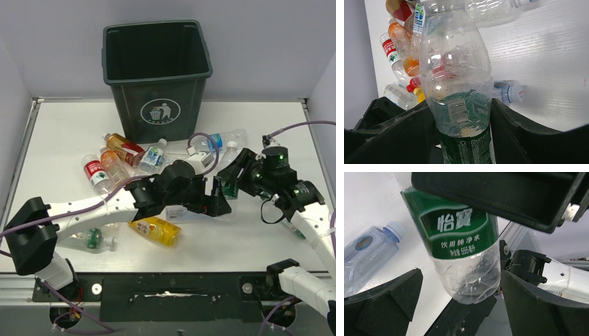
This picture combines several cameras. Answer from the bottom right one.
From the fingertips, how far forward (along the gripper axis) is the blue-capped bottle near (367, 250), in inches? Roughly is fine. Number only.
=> 3
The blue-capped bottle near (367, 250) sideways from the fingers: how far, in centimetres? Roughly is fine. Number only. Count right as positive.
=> -16
